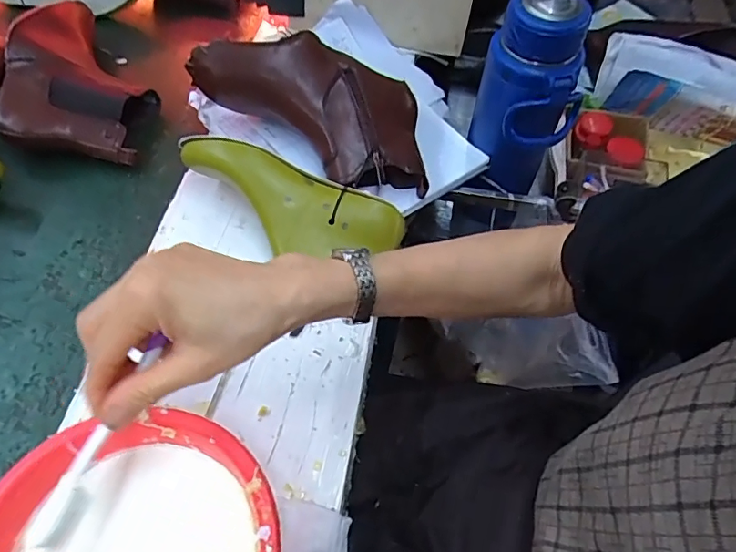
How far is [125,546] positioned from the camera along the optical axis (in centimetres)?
36.1

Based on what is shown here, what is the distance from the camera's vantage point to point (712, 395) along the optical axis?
0.220 m

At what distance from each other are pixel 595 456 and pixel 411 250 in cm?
17.1

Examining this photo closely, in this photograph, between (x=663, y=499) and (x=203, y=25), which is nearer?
(x=663, y=499)

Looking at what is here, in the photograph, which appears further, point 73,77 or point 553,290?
point 73,77

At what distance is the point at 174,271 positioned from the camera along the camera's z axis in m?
0.283

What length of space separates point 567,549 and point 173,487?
0.913 ft

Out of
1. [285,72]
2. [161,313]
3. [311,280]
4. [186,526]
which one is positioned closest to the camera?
[161,313]

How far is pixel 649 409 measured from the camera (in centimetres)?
25.4

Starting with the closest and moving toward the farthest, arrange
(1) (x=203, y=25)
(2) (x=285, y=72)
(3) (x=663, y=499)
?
(3) (x=663, y=499) < (2) (x=285, y=72) < (1) (x=203, y=25)

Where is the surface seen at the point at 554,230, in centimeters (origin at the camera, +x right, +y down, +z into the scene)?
(14.0, -3.4, 38.4)

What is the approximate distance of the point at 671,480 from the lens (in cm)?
22.1

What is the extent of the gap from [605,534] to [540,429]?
0.194 metres

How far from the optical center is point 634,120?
707mm

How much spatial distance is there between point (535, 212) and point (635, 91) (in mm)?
228

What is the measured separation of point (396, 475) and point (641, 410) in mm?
311

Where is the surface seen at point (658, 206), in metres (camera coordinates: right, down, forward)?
(0.165, -0.040, 0.292)

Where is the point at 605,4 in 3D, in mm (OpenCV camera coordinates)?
(459, -526, 989)

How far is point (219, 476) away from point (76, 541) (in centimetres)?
10.1

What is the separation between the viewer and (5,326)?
1.661 feet

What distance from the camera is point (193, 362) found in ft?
0.954

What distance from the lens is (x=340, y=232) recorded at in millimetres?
496

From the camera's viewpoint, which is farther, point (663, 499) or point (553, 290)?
point (553, 290)
